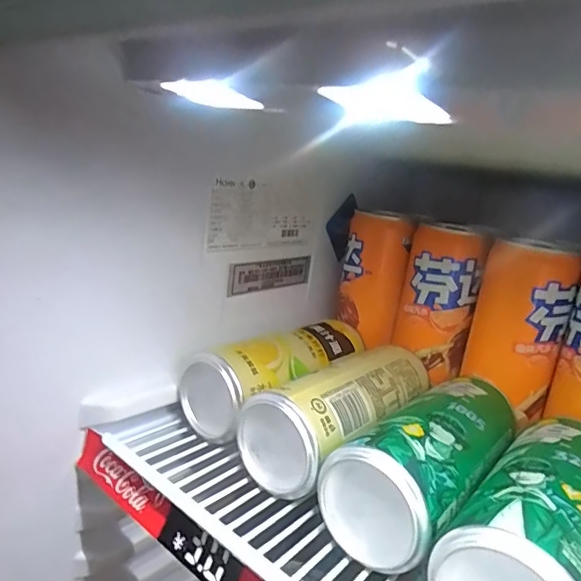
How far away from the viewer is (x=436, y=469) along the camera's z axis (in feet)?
0.692

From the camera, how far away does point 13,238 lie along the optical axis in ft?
0.827

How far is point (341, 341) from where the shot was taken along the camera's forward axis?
0.361 metres

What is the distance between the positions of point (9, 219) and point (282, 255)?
196 mm

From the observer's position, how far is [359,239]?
1.228 feet

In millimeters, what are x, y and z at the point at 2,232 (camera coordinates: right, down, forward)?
(-150, -30, 245)

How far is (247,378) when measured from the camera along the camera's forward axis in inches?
11.01

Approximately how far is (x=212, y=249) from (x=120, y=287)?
2.60 inches

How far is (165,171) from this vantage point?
25.0cm

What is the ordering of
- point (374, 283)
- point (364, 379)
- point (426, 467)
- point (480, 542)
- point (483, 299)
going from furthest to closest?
point (374, 283) → point (483, 299) → point (364, 379) → point (426, 467) → point (480, 542)

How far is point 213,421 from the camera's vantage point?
282 millimetres

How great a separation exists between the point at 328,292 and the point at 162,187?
213mm

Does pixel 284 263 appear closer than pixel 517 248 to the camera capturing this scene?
No

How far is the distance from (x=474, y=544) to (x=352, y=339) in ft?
0.693

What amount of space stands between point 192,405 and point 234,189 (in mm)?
144

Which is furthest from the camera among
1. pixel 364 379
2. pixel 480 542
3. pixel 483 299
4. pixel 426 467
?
pixel 483 299

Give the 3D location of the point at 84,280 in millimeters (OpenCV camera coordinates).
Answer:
(-132, -6, 301)

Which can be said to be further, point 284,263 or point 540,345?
point 284,263

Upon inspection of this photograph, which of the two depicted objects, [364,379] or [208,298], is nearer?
[364,379]

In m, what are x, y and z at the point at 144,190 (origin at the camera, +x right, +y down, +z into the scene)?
(-0.079, -0.054, 0.255)

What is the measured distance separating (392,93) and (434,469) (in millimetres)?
165

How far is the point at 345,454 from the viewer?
213 millimetres

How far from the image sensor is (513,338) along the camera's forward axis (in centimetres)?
30.2
